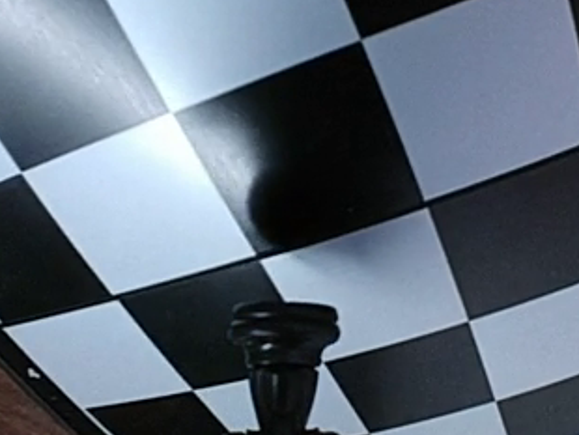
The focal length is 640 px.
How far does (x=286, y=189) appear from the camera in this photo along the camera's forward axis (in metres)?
0.106

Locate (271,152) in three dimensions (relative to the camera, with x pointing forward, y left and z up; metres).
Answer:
(0.101, 0.003, 0.010)

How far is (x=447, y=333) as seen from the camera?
0.127 metres

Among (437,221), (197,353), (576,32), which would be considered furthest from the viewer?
(197,353)

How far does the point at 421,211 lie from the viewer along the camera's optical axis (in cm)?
10.8

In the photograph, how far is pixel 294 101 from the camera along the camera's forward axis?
0.095 metres

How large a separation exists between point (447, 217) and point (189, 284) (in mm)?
50

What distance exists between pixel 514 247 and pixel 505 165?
0.019 m

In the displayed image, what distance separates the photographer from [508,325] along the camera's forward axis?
12.6 cm

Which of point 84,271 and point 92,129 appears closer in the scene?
point 92,129

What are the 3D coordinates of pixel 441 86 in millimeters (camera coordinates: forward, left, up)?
(93, -23, 19)

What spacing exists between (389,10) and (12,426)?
17.8 cm

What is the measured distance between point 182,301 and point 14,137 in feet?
0.149

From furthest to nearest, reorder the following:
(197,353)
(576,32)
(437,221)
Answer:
(197,353) > (437,221) > (576,32)

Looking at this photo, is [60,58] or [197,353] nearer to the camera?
[60,58]

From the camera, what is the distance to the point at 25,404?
0.590 feet

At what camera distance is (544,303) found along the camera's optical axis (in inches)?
4.81

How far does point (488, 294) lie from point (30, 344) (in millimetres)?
99

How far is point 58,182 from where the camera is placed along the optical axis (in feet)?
0.349

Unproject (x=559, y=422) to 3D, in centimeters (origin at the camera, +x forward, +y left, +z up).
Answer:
(15.1, -7.0, -5.5)

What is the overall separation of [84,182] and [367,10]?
0.056m

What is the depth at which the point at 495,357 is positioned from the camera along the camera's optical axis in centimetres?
13.3

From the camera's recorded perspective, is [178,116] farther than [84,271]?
No
